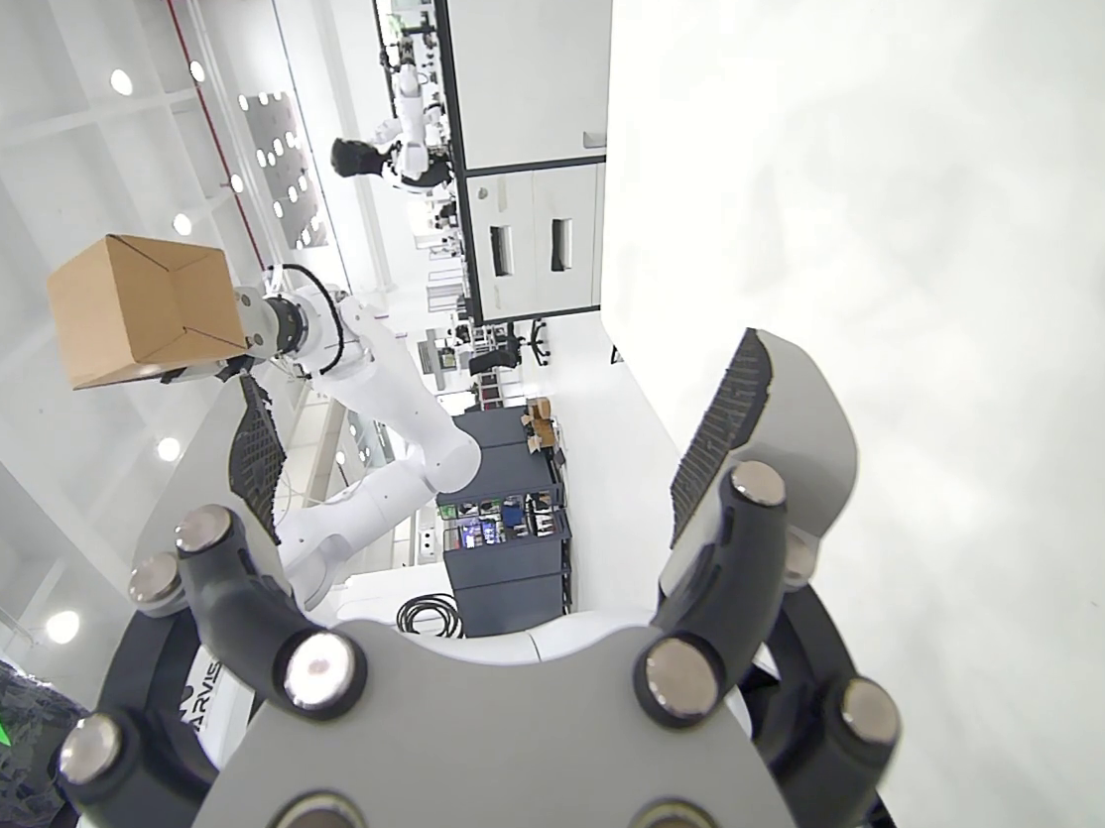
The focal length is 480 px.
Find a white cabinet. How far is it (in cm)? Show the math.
Pixel: (531, 241)
Edge pixels: (534, 169), (544, 313)
Apparent size = sqrt((544 - 534)^2 + (313 - 169)^2) = 144 px
Real size ≈ 31.6 cm
Distance = focal length * real size / apparent size = 480 * 31.6 / 144 = 105.3 cm
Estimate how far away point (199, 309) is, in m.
0.324
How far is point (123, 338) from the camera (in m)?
0.276
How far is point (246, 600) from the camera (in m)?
0.066
